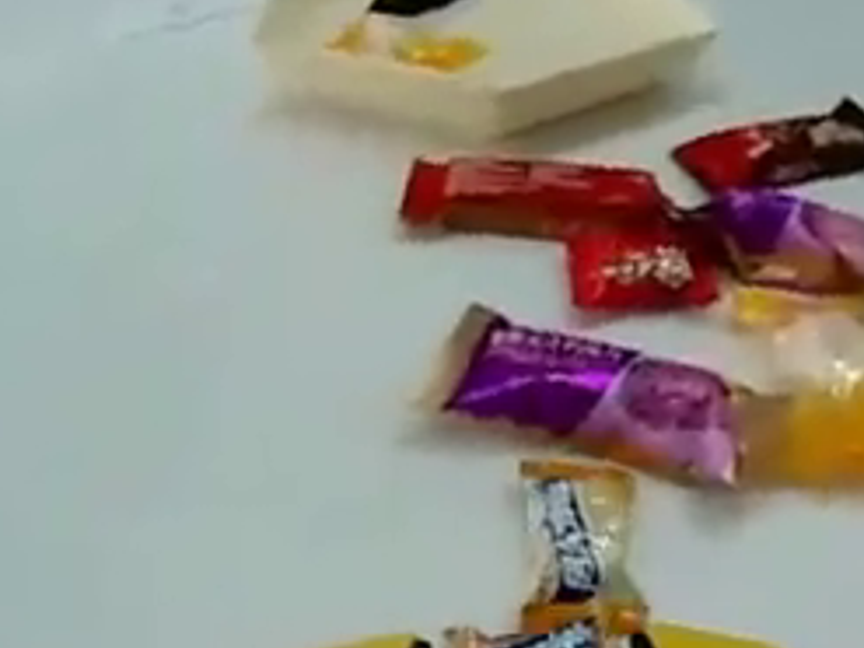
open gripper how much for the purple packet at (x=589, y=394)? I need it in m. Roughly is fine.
0.03 m
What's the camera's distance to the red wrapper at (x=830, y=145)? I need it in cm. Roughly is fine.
27 cm
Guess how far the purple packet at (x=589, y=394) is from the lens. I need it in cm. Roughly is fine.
17 cm
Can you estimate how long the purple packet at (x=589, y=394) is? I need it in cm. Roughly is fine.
8 cm
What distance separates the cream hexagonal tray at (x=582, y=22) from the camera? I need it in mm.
354 mm
